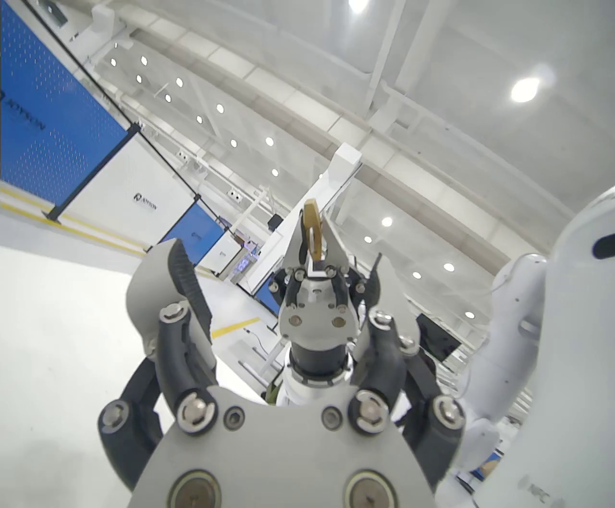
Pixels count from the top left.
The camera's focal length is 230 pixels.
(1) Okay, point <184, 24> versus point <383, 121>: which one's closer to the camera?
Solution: point <383, 121>
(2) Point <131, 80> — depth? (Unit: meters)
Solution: 6.83
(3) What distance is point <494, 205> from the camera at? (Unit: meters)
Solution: 4.52
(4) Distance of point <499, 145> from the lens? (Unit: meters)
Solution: 3.67
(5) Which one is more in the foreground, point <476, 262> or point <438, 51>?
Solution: point <438, 51>
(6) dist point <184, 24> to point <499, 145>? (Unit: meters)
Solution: 7.80
